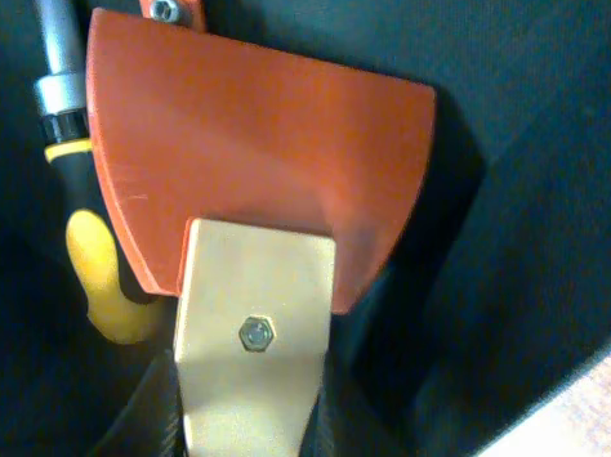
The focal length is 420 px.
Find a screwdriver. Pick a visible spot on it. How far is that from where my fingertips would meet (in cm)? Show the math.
Where the fingertips would meet: pixel (246, 377), depth: about 9.5 cm
Screwdriver: pixel (124, 309), depth: about 12.5 cm
Forward = object depth - fingertip depth = 12.5 - 9.5 = 3.0 cm
Right of the fingertips: about -3.7 cm
Down from the fingertips: about -0.9 cm
Straight-line distance = sqrt(forward^2 + right^2 + down^2) = sqrt(3.0^2 + (-3.7)^2 + (-0.9)^2) = 4.8 cm
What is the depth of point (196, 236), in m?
0.09
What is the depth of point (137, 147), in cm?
8.9
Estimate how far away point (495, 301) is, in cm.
9.8
